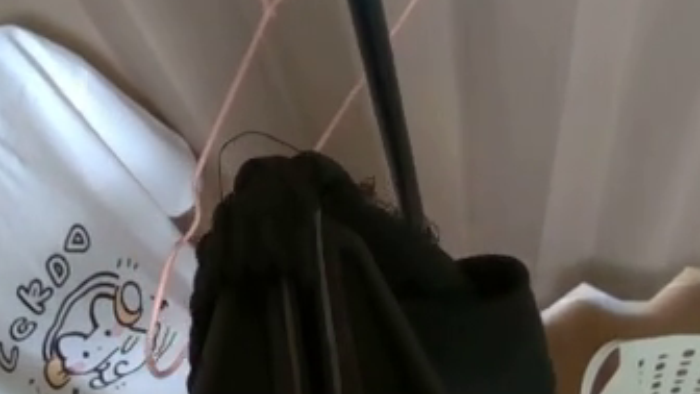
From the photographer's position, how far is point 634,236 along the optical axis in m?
1.231

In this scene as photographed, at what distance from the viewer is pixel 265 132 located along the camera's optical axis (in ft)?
2.966

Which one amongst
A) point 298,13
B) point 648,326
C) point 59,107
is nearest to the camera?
point 59,107

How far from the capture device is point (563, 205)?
1.115m

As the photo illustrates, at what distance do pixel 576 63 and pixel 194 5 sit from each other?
0.452 metres

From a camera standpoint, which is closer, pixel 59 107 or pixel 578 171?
pixel 59 107

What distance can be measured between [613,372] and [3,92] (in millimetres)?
935

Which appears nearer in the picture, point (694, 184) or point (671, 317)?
point (694, 184)

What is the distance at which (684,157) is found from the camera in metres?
1.041

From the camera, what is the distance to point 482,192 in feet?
3.706

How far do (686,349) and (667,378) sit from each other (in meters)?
0.087

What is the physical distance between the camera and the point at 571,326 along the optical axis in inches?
55.84

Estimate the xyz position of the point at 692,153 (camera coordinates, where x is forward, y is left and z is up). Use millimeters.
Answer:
(1037, -473, 57)

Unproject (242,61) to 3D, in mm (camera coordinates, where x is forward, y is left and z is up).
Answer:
(807, 127, 158)

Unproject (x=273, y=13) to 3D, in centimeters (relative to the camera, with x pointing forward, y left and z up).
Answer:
(77.3, 8.6, 20.2)

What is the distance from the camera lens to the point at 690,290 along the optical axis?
1.422m

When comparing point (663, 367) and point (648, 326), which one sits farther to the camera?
point (648, 326)

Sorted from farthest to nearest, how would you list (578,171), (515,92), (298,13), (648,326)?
(648,326) → (578,171) → (515,92) → (298,13)

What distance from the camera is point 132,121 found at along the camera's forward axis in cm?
72.2

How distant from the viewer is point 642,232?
3.995 feet

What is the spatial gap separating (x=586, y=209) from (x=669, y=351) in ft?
0.806

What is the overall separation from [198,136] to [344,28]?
0.217m

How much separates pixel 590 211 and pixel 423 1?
523mm
